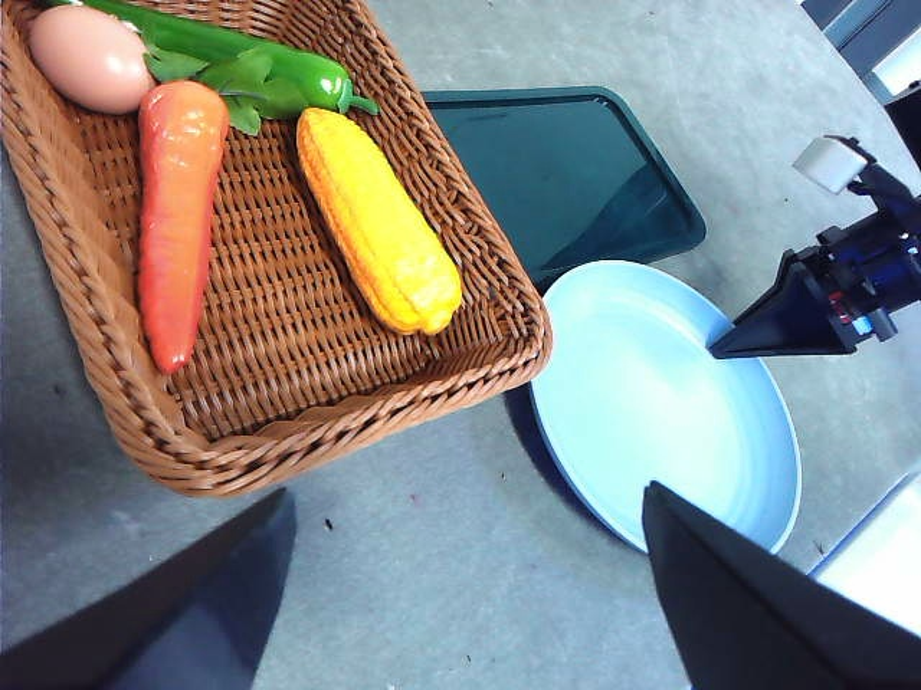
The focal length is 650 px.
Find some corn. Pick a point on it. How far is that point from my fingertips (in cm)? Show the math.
Where the fingertips would meet: pixel (476, 502), depth ≈ 12.3 cm
Corn: pixel (377, 224), depth ≈ 31.4 cm
Ahead = object depth − fingertip depth = 31.4 − 12.3 = 19.1 cm
Right of the fingertips ≈ -4.6 cm
Down from the fingertips ≈ -8.8 cm
Total distance = √(ahead² + right² + down²) = √(19.1² + (-4.6)² + (-8.8)²) = 21.5 cm
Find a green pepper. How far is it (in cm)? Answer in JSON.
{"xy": [246, 59], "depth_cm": 33.5}
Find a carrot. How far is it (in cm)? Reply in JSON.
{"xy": [176, 209], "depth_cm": 28.4}
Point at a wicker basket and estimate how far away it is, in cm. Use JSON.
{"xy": [331, 388], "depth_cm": 31.0}
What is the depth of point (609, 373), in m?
0.414
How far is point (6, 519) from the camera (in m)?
0.241
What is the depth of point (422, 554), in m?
0.306
